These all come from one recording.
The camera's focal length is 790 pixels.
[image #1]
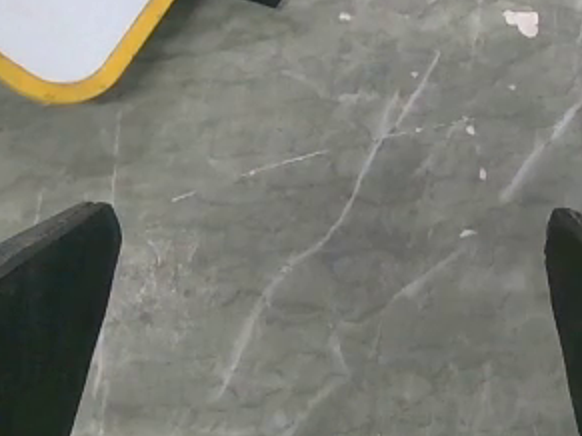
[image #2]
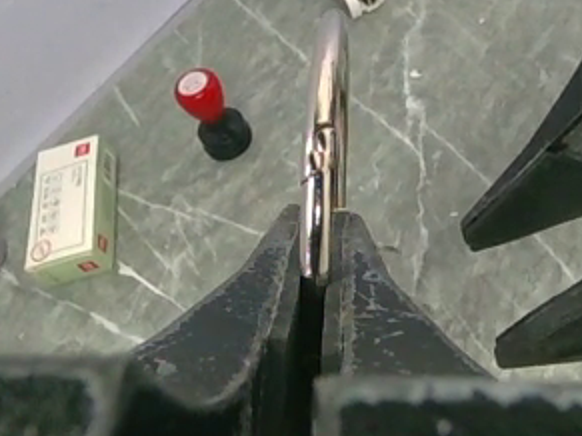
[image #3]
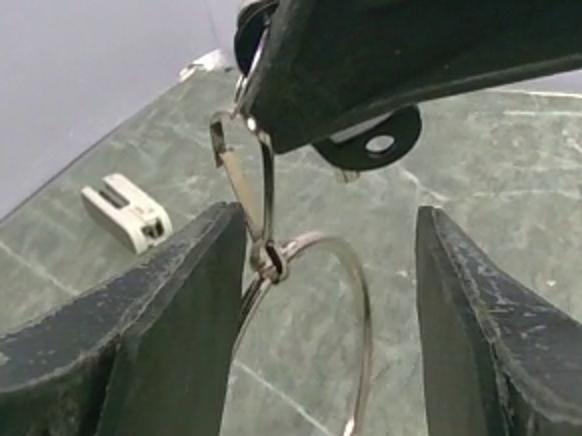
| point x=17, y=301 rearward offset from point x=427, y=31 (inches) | 20.5 |
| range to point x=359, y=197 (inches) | 26.0 |
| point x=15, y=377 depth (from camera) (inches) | 2.9 |
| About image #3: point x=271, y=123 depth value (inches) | 5.6 |
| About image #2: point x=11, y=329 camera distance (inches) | 24.4 |
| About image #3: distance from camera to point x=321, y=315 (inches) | 22.0 |
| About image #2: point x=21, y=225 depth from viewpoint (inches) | 26.6 |
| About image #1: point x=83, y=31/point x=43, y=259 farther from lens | point x=83, y=31 |
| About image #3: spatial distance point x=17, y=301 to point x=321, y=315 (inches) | 10.0 |
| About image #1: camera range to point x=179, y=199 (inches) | 9.8 |
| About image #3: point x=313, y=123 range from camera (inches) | 5.7 |
